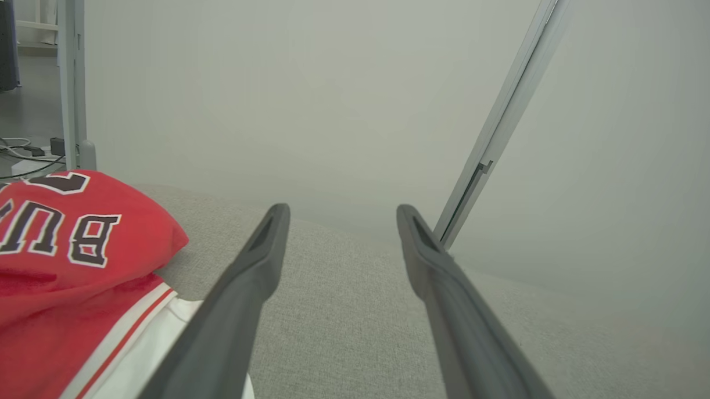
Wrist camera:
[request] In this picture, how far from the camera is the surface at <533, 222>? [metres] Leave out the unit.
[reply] 0.736
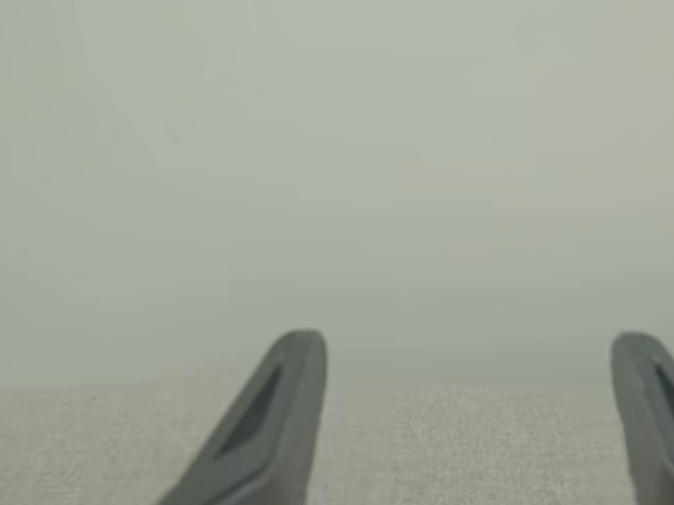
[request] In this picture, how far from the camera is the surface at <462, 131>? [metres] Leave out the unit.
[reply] 0.658
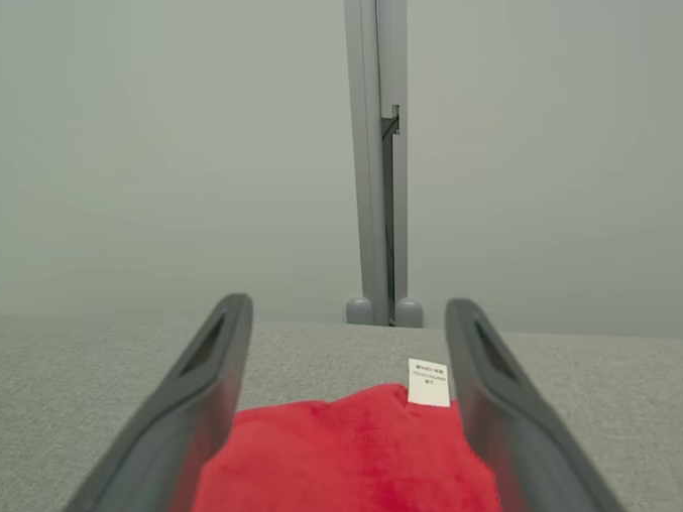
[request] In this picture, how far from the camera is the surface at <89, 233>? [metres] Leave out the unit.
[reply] 0.751
